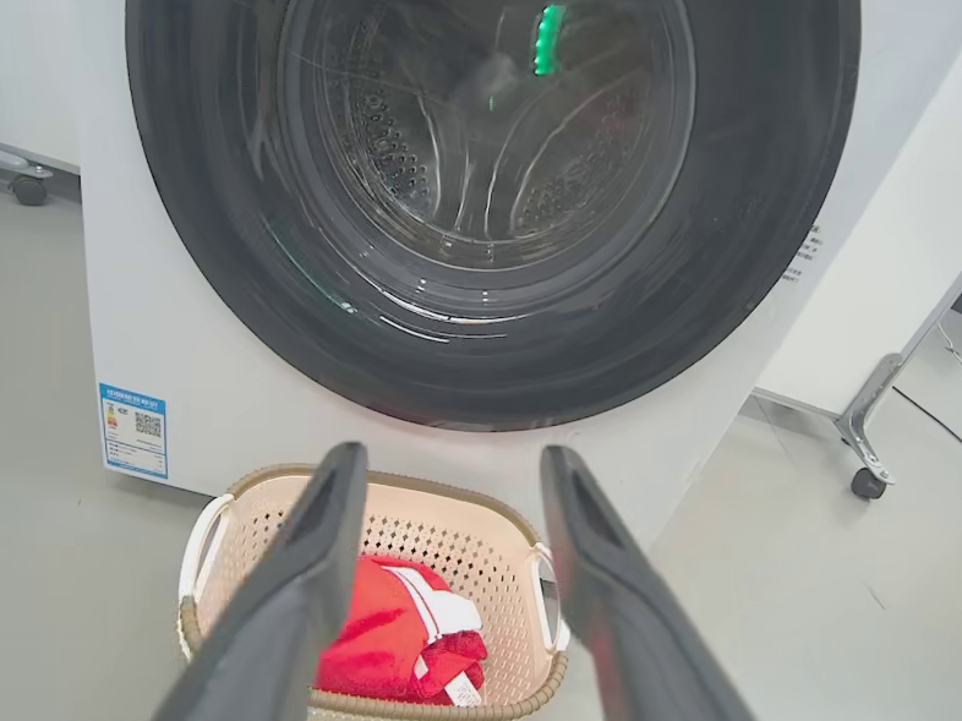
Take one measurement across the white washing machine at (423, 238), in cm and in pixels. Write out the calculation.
Real size ≈ 53.7 cm
Edge pixels: (87, 238), (805, 238)
Size in pixels = 805 - 87 = 718 px
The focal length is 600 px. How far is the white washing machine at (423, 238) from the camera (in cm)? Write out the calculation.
Distance = focal length × real size / size in pixels = 600 × 53.7 / 718 = 44.9 cm
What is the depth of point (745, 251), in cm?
40.4
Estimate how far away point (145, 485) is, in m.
0.581
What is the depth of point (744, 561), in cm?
82.7
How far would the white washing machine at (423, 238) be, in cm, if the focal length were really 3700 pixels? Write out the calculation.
Distance = focal length × real size / size in pixels = 3700 × 53.7 / 718 = 276.7 cm
